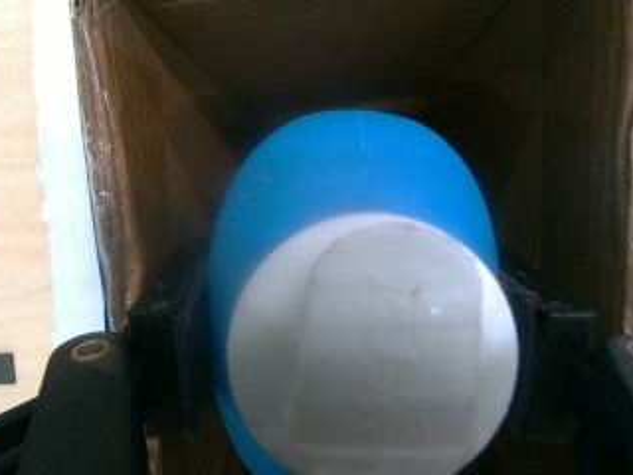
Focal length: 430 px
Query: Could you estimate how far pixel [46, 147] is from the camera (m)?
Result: 0.249 m.
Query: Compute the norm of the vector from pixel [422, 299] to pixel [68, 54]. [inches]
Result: 10.8 in.
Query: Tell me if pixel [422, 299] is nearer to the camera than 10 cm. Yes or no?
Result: Yes.
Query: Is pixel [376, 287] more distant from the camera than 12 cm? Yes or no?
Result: No.
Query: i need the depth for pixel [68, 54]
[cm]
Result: 24.6 cm.
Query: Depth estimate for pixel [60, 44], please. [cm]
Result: 24.6 cm.
